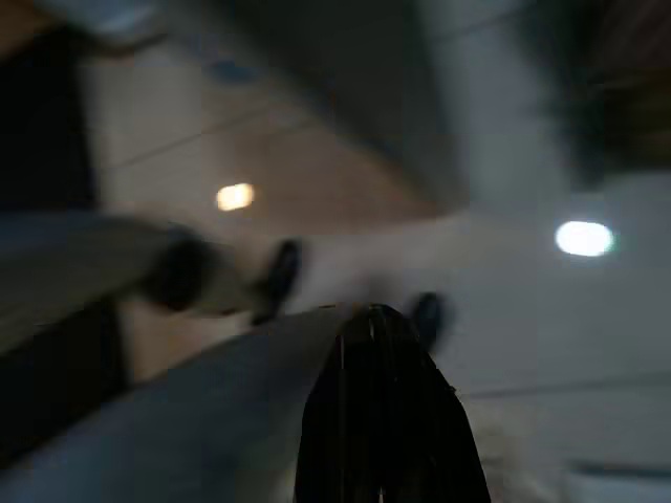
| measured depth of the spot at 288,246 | 824 millimeters |
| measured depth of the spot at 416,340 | 93 millimeters |
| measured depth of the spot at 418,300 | 698 millimeters |
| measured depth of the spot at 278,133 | 861 millimeters |
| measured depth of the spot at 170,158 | 973 millimeters |
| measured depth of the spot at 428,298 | 683 millimeters |
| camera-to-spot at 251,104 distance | 886 millimeters |
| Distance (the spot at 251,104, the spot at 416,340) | 876 millimeters |
